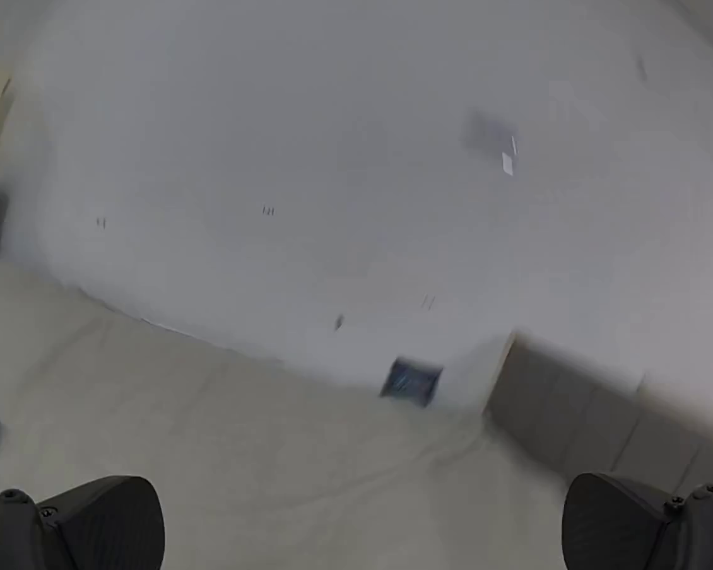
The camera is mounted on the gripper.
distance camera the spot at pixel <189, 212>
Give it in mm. Roughly 1154 millimetres
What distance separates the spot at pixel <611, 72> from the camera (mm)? Roughly 1190 millimetres
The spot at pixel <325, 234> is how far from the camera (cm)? Roughly 118.6 centimetres
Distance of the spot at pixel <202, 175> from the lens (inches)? Roughly 45.3 inches
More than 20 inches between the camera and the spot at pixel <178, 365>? Yep
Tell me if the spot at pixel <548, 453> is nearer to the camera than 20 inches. Nope
